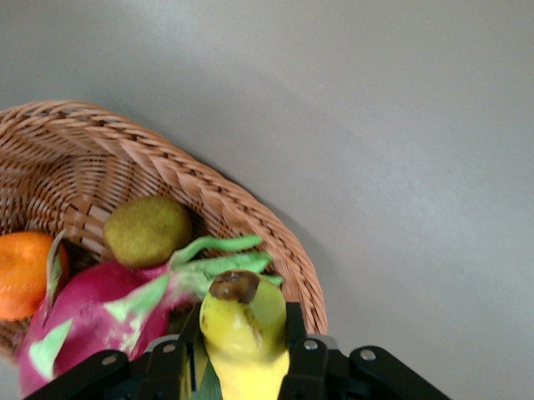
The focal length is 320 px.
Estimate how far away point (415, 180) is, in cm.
28.9
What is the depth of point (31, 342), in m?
0.220
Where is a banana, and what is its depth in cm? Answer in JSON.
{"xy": [244, 307], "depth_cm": 12.5}
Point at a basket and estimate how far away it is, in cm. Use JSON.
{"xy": [77, 158], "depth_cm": 29.1}
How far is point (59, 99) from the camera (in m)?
0.302
